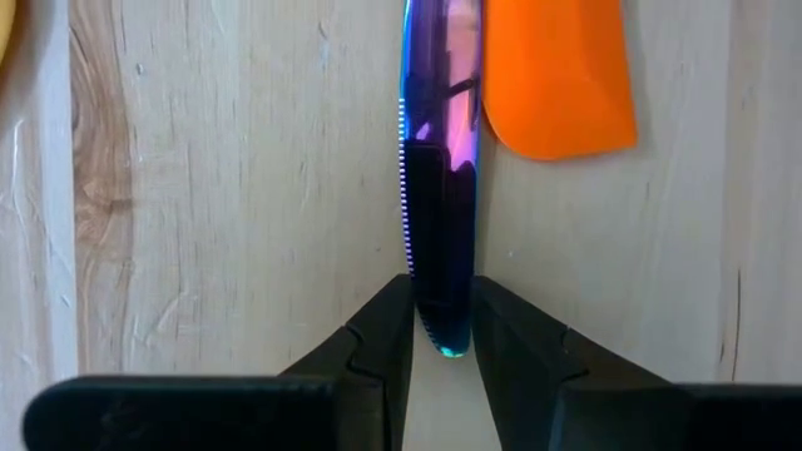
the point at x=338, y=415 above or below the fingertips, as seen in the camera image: below
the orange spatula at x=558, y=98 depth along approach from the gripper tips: 1.0 cm
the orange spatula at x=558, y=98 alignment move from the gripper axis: 2.8 cm to the right, 5.2 cm up
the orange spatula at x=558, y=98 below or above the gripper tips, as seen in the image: above
